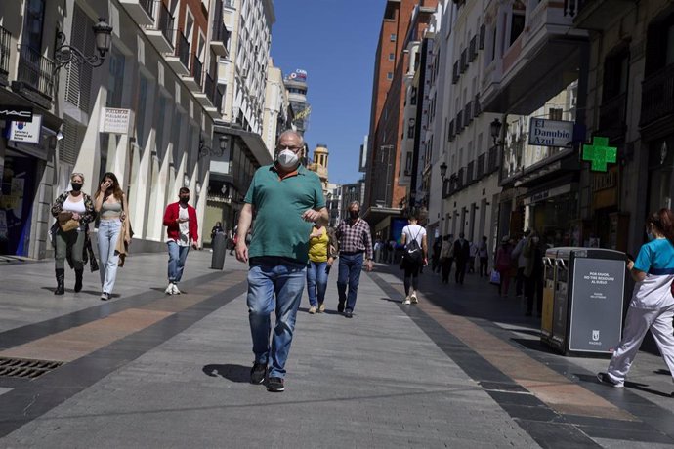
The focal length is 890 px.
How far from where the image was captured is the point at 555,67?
82.5ft

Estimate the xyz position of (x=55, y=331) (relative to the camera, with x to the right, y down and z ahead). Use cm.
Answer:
(-263, 100, 828)

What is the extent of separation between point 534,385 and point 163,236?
2972cm

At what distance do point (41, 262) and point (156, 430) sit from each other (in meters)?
15.8

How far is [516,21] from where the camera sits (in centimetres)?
3005

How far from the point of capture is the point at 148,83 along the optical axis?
3091 centimetres

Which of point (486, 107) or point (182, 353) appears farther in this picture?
point (486, 107)

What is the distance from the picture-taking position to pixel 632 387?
321 inches

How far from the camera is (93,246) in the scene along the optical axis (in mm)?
22609

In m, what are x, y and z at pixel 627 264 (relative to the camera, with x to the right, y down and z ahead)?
(3.03, 0.41, 9.27)

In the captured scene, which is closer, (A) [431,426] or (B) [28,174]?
(A) [431,426]

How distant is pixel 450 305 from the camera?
57.1 feet

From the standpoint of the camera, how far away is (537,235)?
56.0 ft

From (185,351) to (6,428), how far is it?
320 cm

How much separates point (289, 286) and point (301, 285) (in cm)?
10

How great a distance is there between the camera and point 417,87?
7325 cm

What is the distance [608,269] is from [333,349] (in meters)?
3.34

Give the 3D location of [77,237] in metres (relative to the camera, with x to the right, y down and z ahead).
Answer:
(-3.54, 0.18, 12.12)

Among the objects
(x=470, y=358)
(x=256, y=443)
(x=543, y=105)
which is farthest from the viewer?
(x=543, y=105)

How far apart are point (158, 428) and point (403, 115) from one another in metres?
75.5

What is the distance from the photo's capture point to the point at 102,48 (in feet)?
61.8

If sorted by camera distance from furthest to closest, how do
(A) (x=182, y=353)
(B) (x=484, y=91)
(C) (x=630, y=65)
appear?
(B) (x=484, y=91), (C) (x=630, y=65), (A) (x=182, y=353)

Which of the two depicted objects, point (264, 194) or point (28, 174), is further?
point (28, 174)
